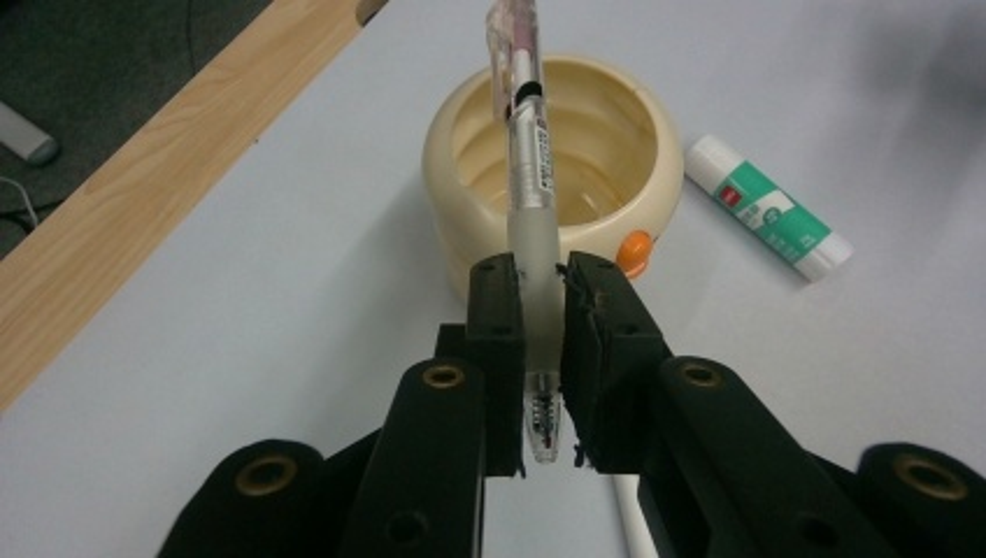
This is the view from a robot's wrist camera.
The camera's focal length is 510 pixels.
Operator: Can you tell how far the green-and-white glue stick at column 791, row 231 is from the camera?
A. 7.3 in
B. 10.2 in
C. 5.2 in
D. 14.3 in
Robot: B
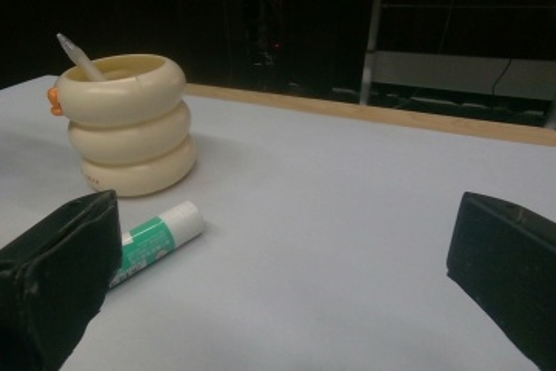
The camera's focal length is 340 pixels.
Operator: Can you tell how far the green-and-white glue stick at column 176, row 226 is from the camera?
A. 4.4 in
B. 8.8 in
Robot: B
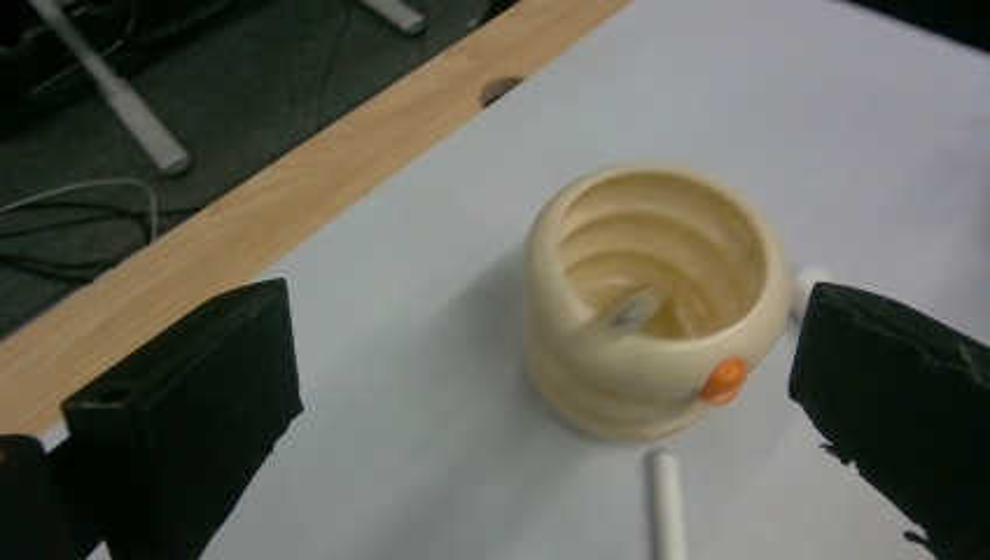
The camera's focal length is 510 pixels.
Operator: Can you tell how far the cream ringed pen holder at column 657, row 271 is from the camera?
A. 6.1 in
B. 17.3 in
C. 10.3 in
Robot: C
